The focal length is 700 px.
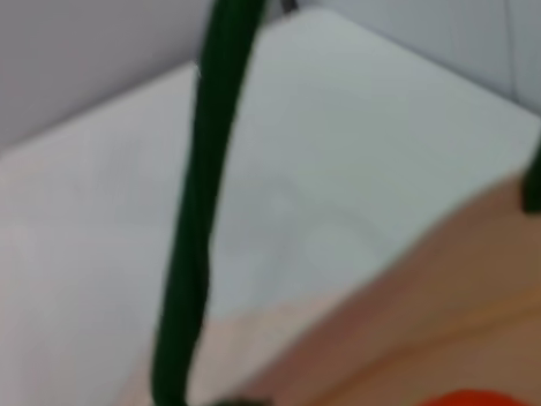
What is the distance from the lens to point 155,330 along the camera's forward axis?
18.75 inches

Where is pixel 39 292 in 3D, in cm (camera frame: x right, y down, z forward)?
(-17.5, 6.8, 54.5)

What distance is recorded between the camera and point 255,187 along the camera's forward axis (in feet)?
1.869

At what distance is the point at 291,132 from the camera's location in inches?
24.31

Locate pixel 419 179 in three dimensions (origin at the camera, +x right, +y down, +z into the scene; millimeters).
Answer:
(111, -18, 519)

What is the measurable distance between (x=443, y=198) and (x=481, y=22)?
0.161 meters

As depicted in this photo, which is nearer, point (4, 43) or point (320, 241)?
point (320, 241)

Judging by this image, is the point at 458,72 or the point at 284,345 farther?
the point at 458,72

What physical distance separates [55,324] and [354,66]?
359 mm

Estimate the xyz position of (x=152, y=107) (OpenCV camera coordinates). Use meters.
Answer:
(-0.121, -0.098, 0.723)

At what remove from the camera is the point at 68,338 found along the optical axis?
0.496 m

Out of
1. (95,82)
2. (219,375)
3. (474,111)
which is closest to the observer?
(219,375)

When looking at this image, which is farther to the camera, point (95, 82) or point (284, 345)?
point (95, 82)

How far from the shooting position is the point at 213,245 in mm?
530

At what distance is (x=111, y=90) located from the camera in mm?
785

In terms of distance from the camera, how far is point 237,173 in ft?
1.946

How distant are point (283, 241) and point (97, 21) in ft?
1.236

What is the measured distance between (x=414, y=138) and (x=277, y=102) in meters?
0.159

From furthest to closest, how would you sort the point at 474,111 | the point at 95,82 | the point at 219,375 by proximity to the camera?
the point at 95,82, the point at 474,111, the point at 219,375

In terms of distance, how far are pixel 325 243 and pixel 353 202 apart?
0.149 feet

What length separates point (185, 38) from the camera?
2.642 ft

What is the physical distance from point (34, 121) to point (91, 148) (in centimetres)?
10.3

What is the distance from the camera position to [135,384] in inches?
17.49
